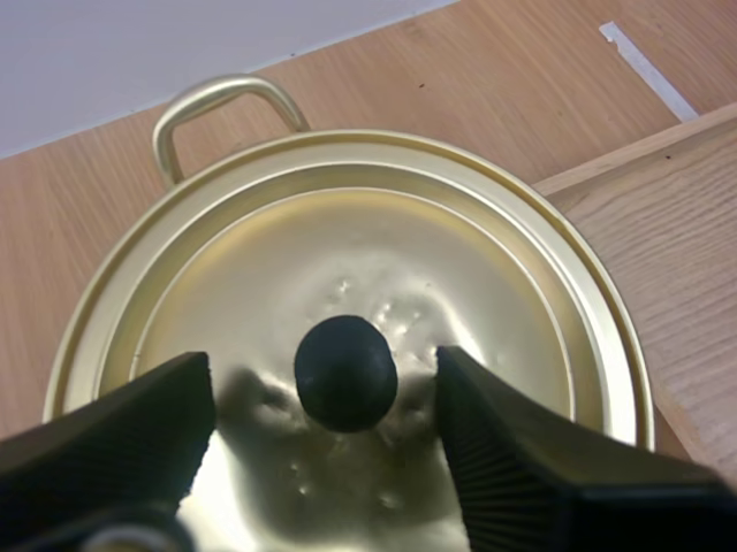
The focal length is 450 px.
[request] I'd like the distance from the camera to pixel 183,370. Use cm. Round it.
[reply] It's roughly 11 cm from the lens.
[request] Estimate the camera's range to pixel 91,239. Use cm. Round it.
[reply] Pixel 91,239 sits about 23 cm away.
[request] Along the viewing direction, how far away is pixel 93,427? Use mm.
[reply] Depth: 77 mm.
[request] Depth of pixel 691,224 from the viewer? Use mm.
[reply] The camera is 220 mm from pixel 691,224.
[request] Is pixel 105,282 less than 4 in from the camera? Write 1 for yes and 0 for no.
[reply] 0
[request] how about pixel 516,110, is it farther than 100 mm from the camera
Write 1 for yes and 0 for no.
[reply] 1
